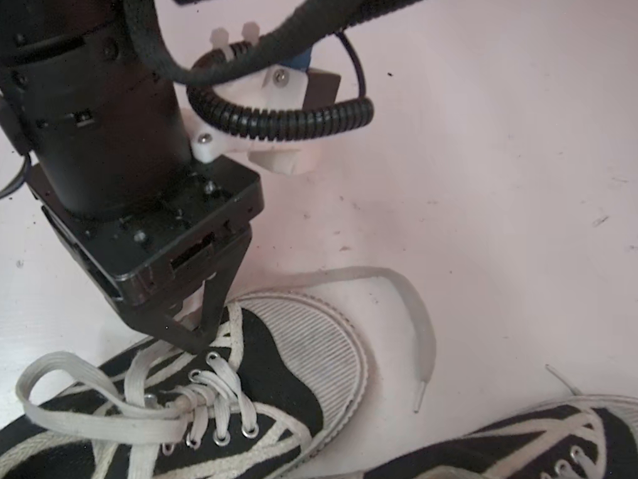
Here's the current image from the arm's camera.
- Do you think the spot at (552, 214) or the spot at (581, 439) is closer to the camera? Tell me briefly.
- The spot at (581, 439) is closest.
- Is the spot at (636, 243) nearer than 0.3 metres to the camera or not?
- No
- the depth at the spot at (170, 337)? Tell me briefly.
- The camera is 0.18 metres from the spot at (170, 337).
- Tell me by how much the spot at (493, 451) is farther from the camera than the spot at (149, 301). Tell me briefly.
- 0.06 metres, approximately.
- So how far away from us is the spot at (511, 349) in this picture? Tell me briefly.
- I'd estimate 0.31 metres.
